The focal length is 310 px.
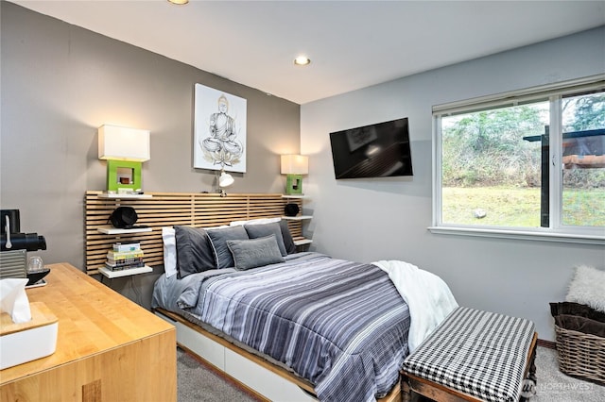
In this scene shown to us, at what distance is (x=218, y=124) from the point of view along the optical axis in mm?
3480

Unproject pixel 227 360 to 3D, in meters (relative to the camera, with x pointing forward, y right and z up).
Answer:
(2.16, -0.52, -1.10)

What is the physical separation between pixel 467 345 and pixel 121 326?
1738 millimetres

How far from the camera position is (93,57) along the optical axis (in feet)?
8.52

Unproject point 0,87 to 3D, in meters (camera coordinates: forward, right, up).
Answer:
(2.18, -2.11, 0.79)

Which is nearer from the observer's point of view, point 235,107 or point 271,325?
point 271,325

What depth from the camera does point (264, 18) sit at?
2371mm

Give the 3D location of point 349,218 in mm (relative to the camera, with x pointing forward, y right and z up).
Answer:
(4000, 600, -224)

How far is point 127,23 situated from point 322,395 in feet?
9.58

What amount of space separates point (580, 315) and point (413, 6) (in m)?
2.62

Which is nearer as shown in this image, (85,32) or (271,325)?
(271,325)

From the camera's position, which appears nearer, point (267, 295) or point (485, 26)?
point (267, 295)

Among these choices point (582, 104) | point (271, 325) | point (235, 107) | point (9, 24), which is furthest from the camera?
point (235, 107)

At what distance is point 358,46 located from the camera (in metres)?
2.80

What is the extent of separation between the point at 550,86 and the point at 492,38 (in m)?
0.66

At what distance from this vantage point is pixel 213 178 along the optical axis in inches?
136

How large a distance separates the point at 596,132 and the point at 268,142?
3.27 m

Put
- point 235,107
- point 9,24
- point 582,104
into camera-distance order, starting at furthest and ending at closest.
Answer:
point 235,107, point 582,104, point 9,24

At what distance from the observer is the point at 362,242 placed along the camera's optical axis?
3877mm

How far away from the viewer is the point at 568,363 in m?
2.26

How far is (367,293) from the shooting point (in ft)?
7.06

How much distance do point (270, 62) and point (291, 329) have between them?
2.55m

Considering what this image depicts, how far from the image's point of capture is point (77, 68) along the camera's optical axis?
252 centimetres
